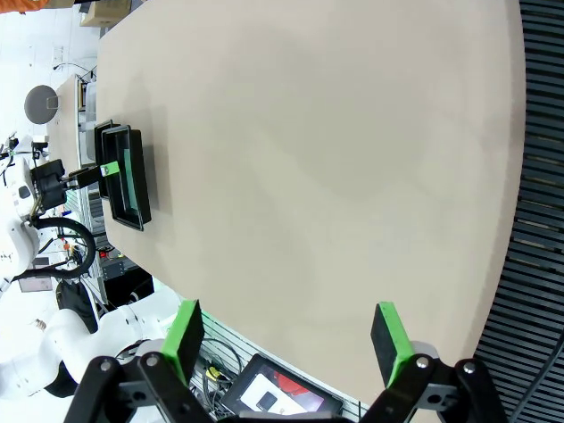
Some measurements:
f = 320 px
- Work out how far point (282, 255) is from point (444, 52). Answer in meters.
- Measured in 3D, the distance from point (282, 255) to point (444, 52) is 0.29 meters.
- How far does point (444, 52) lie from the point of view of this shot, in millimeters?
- From the lens, point (444, 52) is about 222 millimeters away.
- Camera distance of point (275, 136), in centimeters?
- From the viewpoint of this photo, point (275, 136) is 36 centimeters away.
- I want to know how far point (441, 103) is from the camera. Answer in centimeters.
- In this image, the depth of point (441, 103) is roughly 24 centimeters.
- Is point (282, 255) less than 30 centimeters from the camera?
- no
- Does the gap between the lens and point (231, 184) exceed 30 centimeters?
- yes
